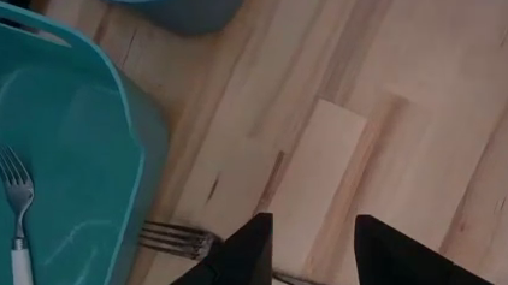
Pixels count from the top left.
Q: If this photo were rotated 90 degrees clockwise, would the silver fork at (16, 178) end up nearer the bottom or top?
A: top
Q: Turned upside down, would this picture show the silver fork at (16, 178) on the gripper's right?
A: yes
